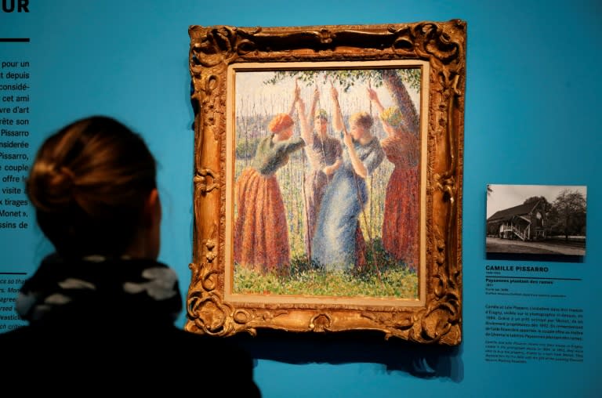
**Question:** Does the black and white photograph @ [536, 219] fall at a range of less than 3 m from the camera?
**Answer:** yes

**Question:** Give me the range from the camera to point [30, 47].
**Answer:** about 1.86 m

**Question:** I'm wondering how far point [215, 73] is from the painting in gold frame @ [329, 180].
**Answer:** about 0.39 m

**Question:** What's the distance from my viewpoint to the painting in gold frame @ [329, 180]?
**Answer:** about 1.74 m

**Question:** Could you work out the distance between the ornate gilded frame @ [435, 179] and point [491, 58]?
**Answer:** about 0.33 m

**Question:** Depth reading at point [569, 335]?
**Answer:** about 1.71 m

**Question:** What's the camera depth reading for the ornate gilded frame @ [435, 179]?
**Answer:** about 1.71 m

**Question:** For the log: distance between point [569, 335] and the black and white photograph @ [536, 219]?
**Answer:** about 0.29 m

